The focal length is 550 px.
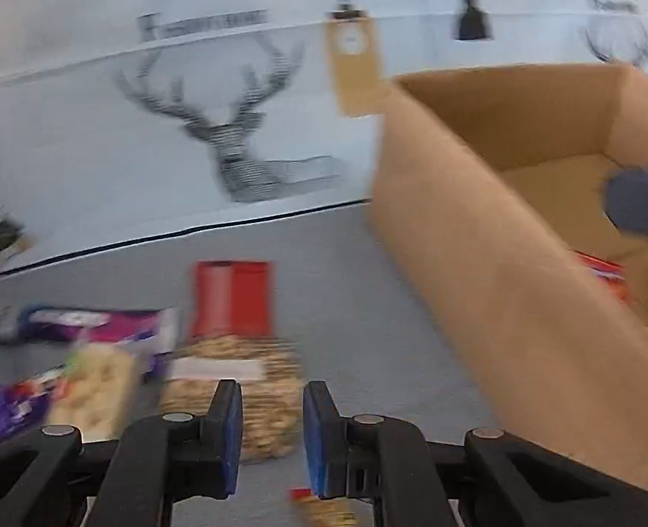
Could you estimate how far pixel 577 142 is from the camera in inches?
19.54

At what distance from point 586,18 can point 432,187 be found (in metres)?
0.55

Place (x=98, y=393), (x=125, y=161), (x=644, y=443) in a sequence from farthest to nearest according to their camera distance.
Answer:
(x=125, y=161)
(x=98, y=393)
(x=644, y=443)

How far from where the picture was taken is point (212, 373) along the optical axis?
12.06 inches

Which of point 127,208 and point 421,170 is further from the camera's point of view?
point 127,208

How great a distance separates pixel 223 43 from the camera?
0.52m

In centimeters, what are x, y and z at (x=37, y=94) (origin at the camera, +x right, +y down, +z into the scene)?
(-27.7, -16.6, 46.6)

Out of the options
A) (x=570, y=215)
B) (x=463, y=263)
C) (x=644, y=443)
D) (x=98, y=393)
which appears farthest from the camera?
(x=570, y=215)

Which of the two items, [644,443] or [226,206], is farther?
[226,206]

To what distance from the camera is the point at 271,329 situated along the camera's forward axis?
36.8cm

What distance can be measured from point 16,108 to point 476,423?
0.48 metres

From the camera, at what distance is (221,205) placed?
18.59 inches

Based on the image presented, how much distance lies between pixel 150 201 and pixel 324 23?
26.8 centimetres

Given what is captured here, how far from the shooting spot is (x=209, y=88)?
52.7 cm

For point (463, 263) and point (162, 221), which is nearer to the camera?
point (463, 263)

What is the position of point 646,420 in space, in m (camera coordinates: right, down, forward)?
(0.140, 0.066, 0.200)

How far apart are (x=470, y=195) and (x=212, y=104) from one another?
1.062 ft

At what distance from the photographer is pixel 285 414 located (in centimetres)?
29.4

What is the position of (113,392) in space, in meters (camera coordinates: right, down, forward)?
(-0.113, 0.070, 0.276)

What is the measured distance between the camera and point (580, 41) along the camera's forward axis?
67.8 cm

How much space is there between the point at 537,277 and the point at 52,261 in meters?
0.35

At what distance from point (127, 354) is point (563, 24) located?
694mm

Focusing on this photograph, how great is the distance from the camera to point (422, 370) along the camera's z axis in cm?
35.1
